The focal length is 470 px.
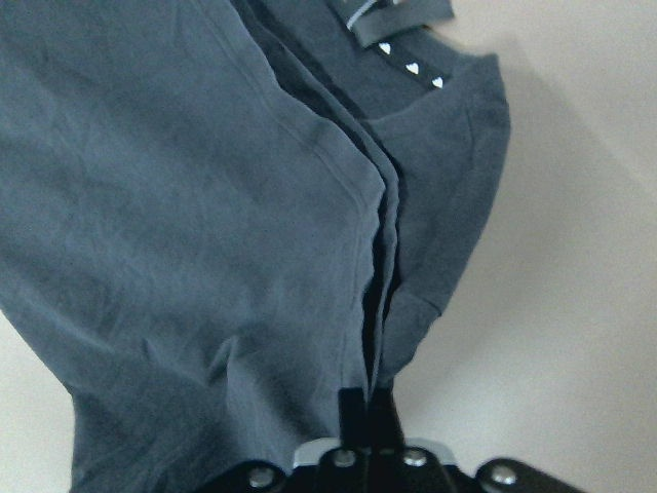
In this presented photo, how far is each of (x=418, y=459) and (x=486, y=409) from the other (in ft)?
0.52

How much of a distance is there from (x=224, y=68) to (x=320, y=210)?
3.88 inches

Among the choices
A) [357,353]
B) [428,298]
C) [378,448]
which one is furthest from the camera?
[428,298]

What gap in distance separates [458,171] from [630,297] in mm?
105

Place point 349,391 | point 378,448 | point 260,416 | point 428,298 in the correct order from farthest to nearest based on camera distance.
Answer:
point 260,416 → point 428,298 → point 349,391 → point 378,448

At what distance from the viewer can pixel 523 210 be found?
0.24 meters

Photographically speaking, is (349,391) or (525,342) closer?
(349,391)

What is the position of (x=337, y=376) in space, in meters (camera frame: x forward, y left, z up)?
(0.187, -0.003, -0.052)

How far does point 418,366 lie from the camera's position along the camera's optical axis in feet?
0.84

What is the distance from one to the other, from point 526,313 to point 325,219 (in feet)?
0.37

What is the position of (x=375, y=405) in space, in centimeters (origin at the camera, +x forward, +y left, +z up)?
(13.6, -1.3, -4.6)

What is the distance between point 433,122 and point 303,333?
113 mm

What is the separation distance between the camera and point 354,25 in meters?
0.24

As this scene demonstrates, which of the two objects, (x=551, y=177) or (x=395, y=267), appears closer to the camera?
(x=395, y=267)

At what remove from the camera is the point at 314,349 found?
8.28 inches

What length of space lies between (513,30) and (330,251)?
142mm

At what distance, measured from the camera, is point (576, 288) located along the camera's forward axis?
232 mm

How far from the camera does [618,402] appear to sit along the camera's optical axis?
0.23 m

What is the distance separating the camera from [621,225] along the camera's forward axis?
0.734 ft

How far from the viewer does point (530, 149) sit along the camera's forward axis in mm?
235

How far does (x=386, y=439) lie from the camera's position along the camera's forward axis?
0.12 metres

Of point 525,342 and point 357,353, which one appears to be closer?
point 357,353

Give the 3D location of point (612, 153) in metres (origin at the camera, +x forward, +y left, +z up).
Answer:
(0.223, -0.133, 0.043)
